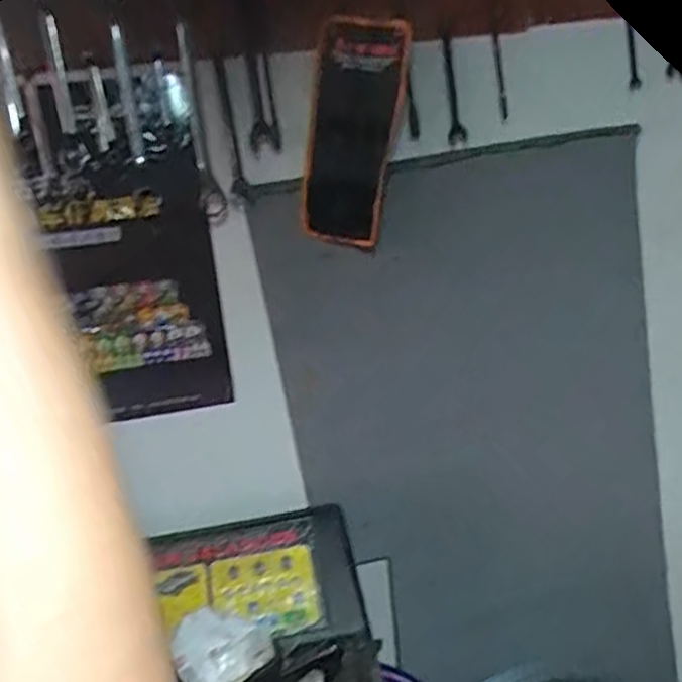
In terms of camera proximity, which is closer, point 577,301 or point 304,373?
point 304,373

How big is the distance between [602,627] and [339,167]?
1.140 meters

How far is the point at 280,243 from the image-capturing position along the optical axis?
4.056 ft

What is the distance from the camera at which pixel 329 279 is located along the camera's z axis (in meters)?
1.234

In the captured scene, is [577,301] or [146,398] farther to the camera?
[577,301]

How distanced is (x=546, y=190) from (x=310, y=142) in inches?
18.79

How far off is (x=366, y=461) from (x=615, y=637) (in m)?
0.704

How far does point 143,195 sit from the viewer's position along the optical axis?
1.160 metres

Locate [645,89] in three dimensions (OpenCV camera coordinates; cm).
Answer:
(58.0, -48.0, 132.1)

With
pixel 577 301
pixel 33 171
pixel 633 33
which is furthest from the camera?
pixel 577 301

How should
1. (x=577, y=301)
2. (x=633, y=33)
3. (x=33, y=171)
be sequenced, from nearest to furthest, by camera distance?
(x=33, y=171), (x=633, y=33), (x=577, y=301)

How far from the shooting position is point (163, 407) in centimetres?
122.6

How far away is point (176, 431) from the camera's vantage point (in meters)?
1.245

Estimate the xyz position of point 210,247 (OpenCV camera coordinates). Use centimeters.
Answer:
(-22.9, -16.3, 121.3)

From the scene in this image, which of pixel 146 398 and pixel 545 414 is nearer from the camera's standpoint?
pixel 146 398

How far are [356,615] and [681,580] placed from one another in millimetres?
910

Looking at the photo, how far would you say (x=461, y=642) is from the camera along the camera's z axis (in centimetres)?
141.4

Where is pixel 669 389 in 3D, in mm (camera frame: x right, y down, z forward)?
(711, 106, 1501)

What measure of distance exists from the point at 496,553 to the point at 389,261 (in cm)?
65.4

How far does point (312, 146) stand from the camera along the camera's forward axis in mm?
1236

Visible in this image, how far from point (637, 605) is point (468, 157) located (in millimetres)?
1059

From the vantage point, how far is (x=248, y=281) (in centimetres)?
124.5

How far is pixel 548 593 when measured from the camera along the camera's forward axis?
1.468 metres
